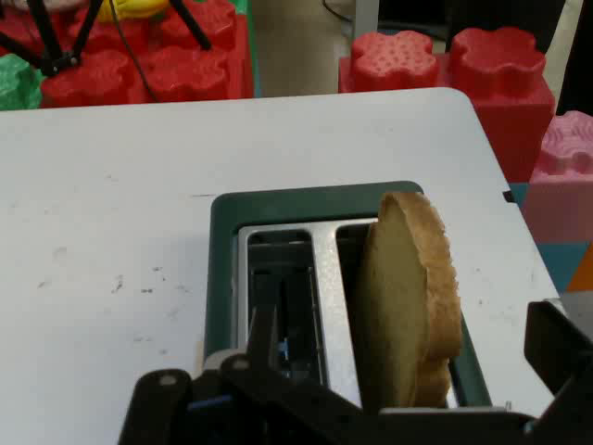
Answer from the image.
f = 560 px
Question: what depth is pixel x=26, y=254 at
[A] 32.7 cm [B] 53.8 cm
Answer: B

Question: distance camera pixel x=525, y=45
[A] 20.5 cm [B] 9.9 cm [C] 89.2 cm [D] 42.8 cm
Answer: C

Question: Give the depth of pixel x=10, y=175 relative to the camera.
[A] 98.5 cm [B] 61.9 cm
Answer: B

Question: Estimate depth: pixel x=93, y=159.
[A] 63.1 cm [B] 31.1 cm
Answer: A

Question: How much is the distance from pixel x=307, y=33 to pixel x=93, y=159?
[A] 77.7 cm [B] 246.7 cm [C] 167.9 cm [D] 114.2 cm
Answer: C

